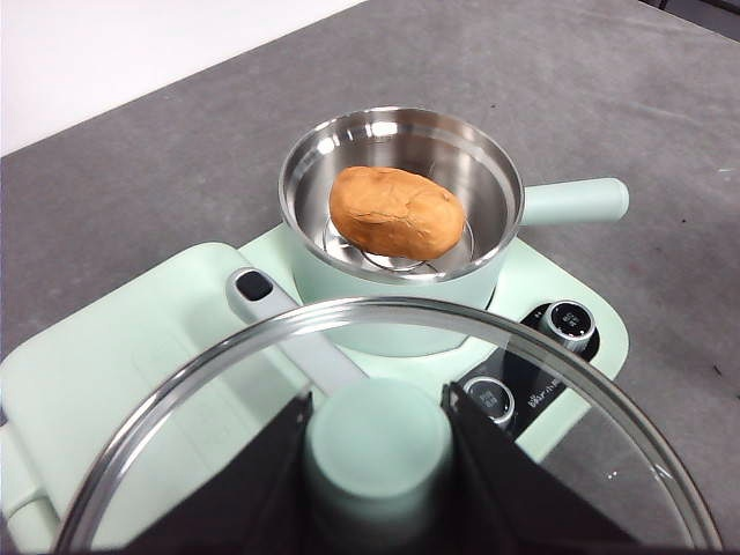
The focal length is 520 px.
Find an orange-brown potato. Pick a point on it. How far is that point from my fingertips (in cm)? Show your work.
Where the fingertips would meet: pixel (382, 403), depth ≈ 12.3 cm
Orange-brown potato: pixel (396, 211), depth ≈ 32.7 cm
Forward = object depth - fingertip depth = 32.7 - 12.3 = 20.4 cm
Right of the fingertips ≈ 1.0 cm
Down from the fingertips ≈ -7.1 cm
Straight-line distance = √(forward² + right² + down²) = √(20.4² + 1.0² + (-7.1)²) = 21.6 cm
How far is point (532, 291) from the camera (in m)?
0.391
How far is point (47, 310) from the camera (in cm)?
43.7
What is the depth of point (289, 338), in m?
0.181
